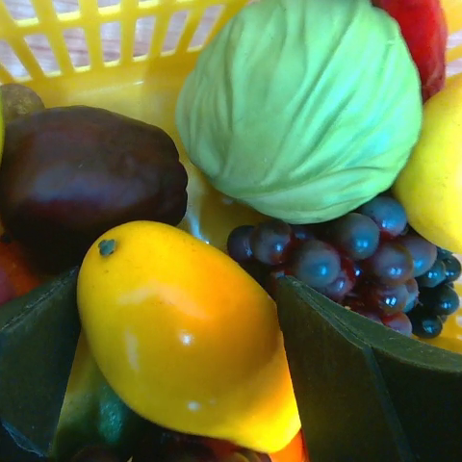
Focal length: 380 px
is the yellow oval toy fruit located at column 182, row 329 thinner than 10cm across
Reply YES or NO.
YES
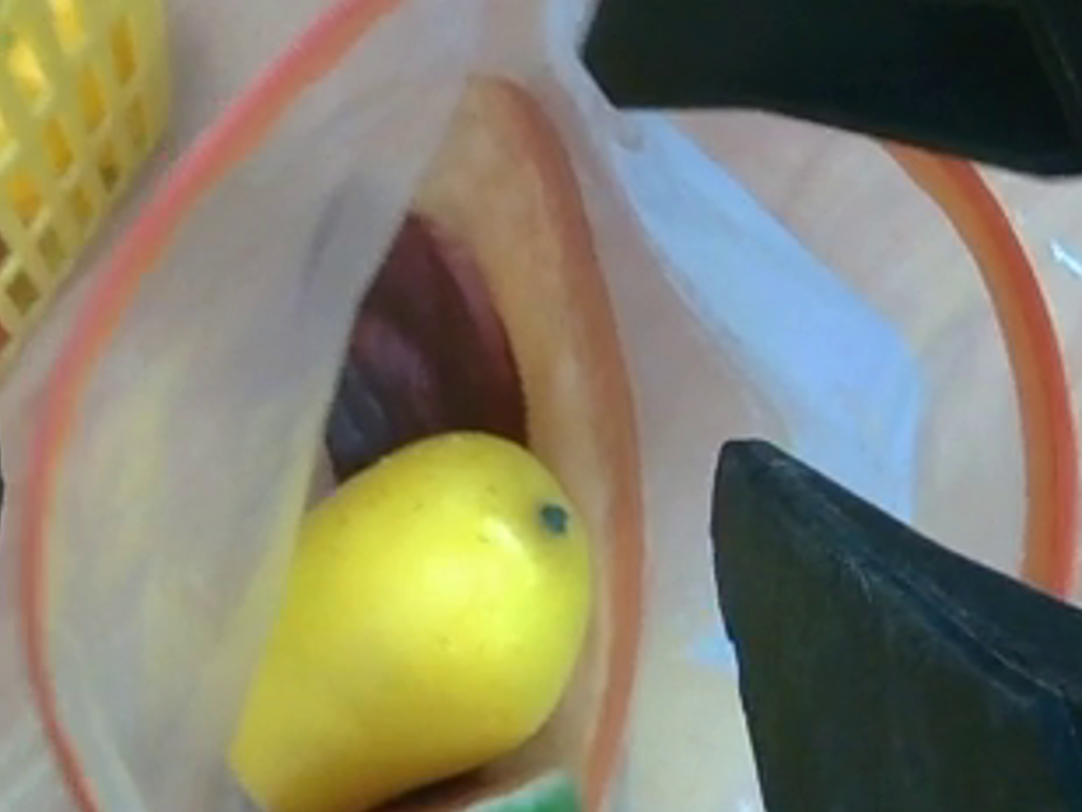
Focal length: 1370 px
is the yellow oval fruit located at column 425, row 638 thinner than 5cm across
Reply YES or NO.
NO
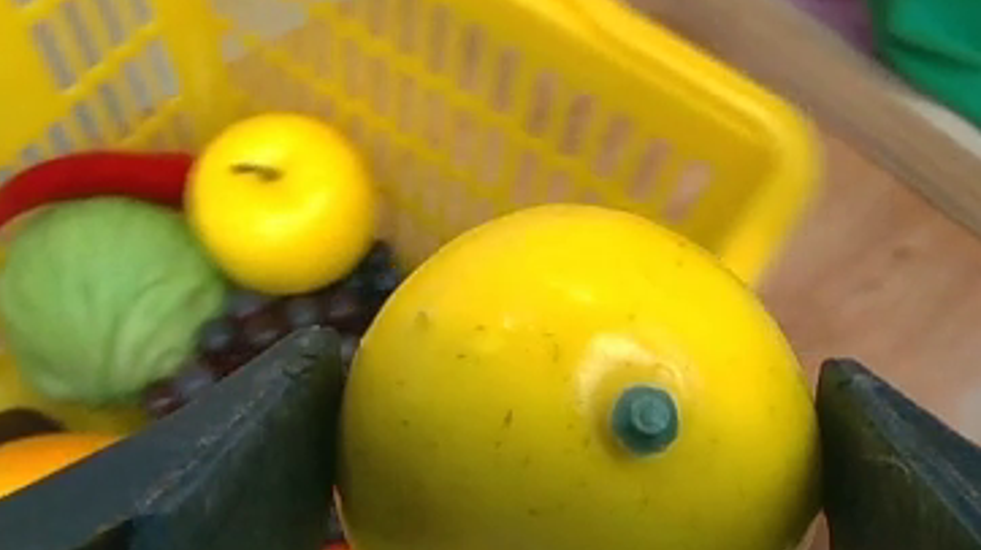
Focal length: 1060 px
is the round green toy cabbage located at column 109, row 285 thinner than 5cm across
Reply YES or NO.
NO
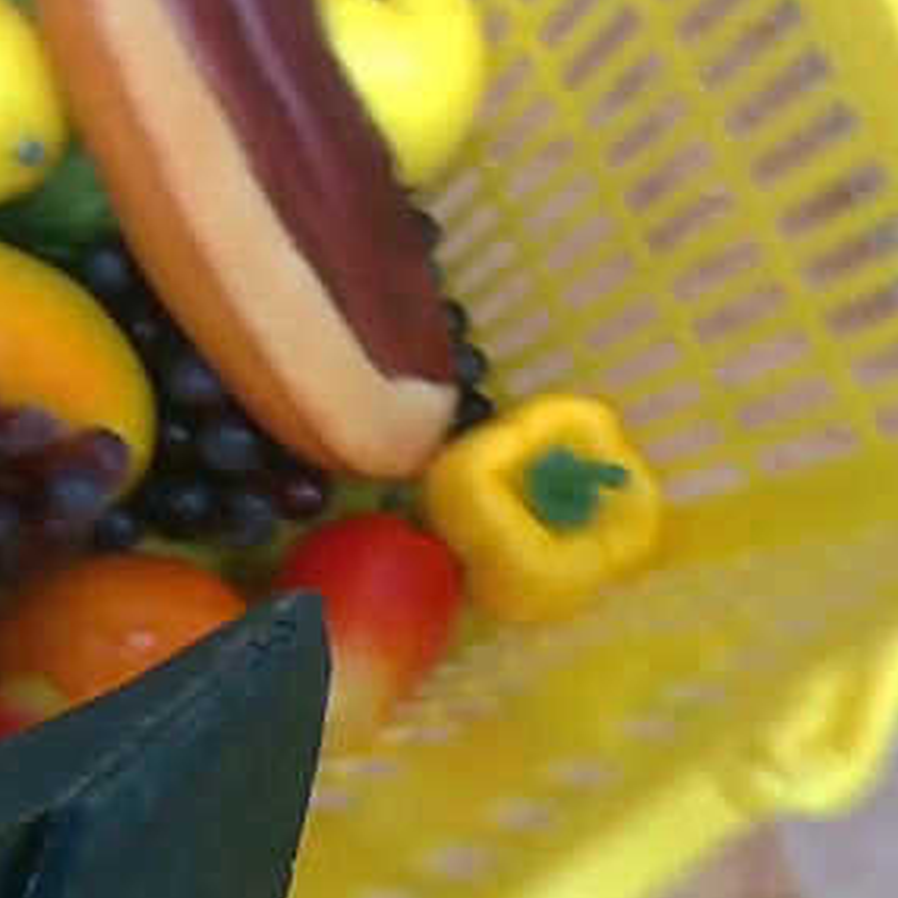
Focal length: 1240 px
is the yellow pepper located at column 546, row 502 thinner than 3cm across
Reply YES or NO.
NO
